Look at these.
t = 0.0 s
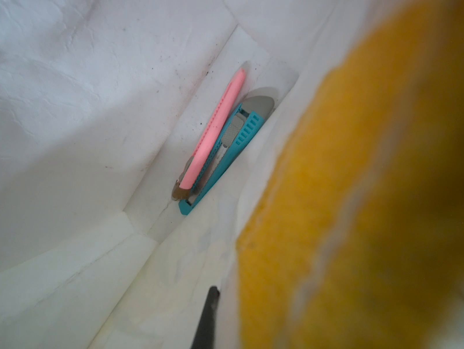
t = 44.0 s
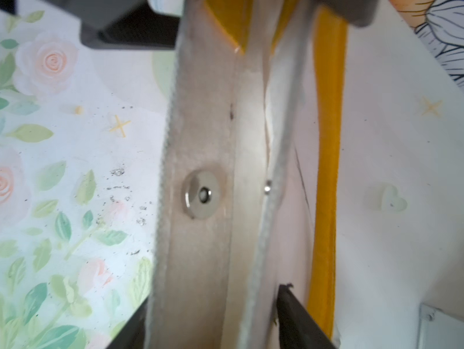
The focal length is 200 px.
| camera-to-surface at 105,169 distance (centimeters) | 25.3 |
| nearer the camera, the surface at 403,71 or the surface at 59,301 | surface at 59,301 |
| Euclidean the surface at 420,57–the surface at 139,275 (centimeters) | 47.8 |
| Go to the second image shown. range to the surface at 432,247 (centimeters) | 26.2 |
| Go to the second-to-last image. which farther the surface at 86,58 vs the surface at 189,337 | surface at 189,337 |
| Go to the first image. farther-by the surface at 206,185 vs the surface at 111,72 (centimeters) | 7.9 |
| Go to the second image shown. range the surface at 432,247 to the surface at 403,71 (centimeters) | 22.6 |
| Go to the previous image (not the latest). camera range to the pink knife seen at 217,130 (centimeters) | 23.3 |
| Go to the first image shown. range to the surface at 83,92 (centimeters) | 15.7 |
